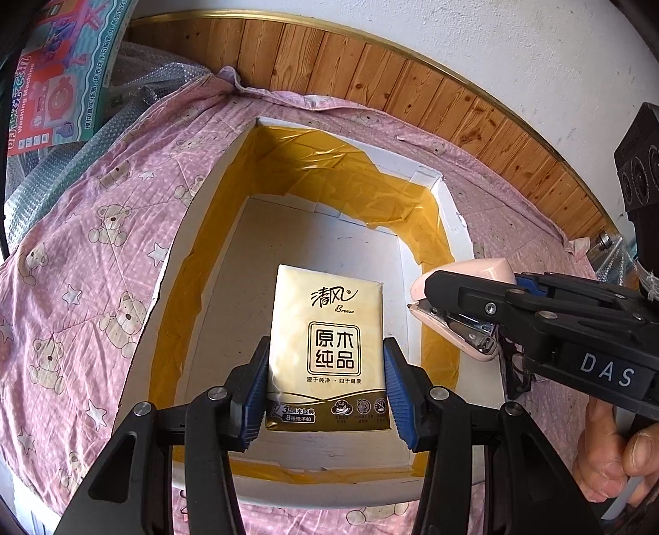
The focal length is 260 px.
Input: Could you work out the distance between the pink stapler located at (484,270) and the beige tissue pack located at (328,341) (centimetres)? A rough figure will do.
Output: 8
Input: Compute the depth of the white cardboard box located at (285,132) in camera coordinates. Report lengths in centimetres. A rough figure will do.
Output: 25
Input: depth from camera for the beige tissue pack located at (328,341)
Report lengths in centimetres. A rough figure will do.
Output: 11
